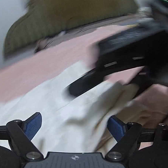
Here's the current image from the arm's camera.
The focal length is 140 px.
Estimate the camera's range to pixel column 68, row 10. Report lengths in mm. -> Roughly 1403 millimetres.
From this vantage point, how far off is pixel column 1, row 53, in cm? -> Roughly 125.1 centimetres.
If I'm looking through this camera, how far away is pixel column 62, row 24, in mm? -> Roughly 1439 millimetres.
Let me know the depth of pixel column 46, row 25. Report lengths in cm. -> Roughly 136.1 centimetres.
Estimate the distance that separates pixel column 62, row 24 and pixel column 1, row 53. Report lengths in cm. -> Roughly 74.3 centimetres.
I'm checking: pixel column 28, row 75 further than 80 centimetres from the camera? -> No.
